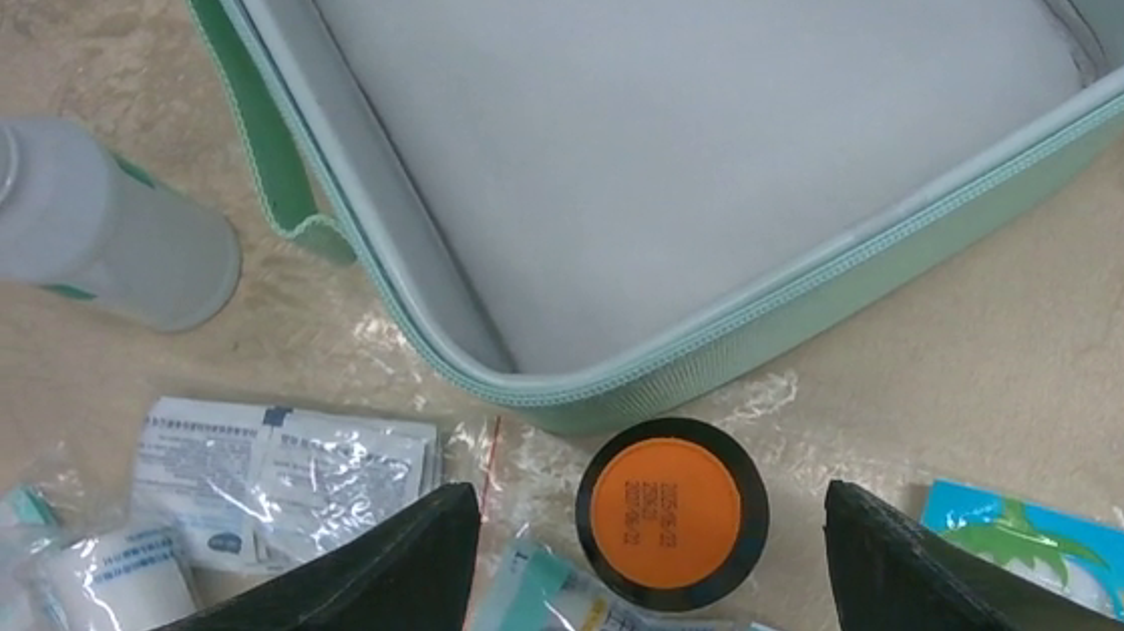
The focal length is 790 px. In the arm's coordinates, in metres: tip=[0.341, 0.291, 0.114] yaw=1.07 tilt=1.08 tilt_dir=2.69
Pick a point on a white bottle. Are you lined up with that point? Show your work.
White bottle: pixel (91, 232)
Spot straight below the gripper: (647, 501)
Offset right in the picture ≈ -0.149 m
Offset up in the picture ≈ 0.071 m
Picture right, in the arm's axes = (cos(yaw), sin(yaw)) = (cos(1.07), sin(1.07)) = (0.480, 0.877)
Picture up, in the arm's axes = (-sin(yaw), cos(yaw)) = (-0.877, 0.480)
Move = offset right × picture right + offset up × picture up = -0.149 × (0.480, 0.877) + 0.071 × (-0.877, 0.480) = (-0.134, -0.097) m
Target = tip + move = (0.341, 0.291) + (-0.134, -0.097) = (0.207, 0.194) m
Length of the move = √((-0.134)² + (-0.097)²) = 0.165 m
Lined up (within 0.02 m)? 0.165 ≥ 0.02, so no
